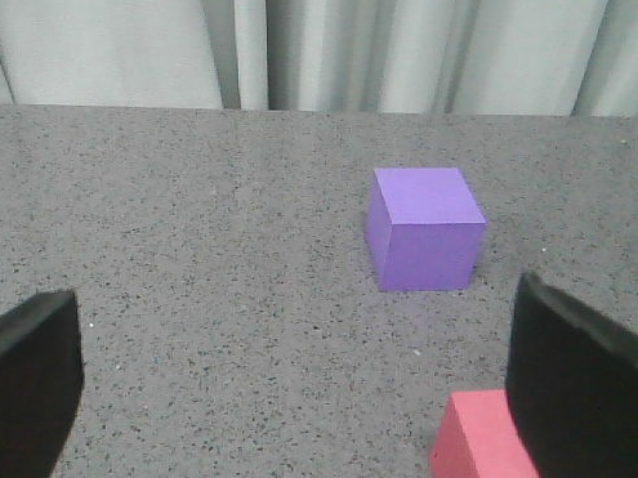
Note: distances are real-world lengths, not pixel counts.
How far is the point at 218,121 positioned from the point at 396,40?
186mm

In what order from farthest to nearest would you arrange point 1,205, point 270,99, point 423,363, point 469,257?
point 270,99
point 1,205
point 469,257
point 423,363

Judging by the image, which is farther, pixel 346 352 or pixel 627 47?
pixel 627 47

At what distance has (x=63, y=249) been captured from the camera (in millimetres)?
441

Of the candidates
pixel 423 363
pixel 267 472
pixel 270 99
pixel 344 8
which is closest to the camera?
pixel 267 472

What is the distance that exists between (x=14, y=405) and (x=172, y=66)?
532 millimetres

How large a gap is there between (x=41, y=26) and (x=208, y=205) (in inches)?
9.20

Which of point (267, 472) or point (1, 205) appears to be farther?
point (1, 205)

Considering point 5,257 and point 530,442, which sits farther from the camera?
point 5,257

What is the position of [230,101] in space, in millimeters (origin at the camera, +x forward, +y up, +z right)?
(619, 137, -89)

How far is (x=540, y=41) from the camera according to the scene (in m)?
0.592

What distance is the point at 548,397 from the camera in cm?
9.4

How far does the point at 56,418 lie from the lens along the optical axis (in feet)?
0.297

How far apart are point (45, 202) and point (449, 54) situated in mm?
400

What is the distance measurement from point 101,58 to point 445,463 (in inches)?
17.61

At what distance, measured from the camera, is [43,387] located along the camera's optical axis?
0.086 m

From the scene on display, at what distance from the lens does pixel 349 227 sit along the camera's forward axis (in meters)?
0.482

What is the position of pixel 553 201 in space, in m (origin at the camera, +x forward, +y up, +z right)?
(0.528, 0.031, 0.192)

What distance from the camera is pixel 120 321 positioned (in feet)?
1.304

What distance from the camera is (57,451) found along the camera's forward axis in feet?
0.300

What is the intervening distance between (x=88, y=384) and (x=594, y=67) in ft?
1.779

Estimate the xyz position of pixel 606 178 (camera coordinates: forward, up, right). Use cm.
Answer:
(55.8, 5.3, 24.8)

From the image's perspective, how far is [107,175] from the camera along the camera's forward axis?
507mm
